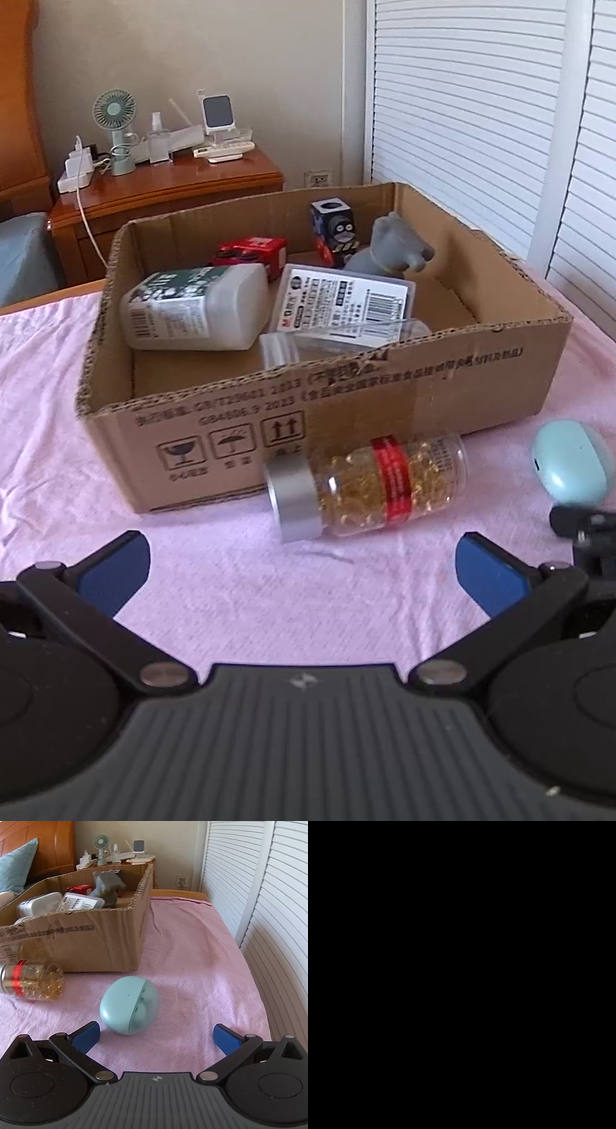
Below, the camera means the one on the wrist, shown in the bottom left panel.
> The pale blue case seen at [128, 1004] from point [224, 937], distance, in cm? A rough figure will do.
Approximately 18cm.
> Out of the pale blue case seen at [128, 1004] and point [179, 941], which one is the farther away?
Farther: point [179, 941]
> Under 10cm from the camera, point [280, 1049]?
Yes.
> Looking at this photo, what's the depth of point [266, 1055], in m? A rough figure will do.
Somewhere near 0.07m.
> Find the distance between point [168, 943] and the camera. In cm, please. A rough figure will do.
About 23cm from the camera.
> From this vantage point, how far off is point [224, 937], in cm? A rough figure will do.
Roughly 24cm from the viewpoint.
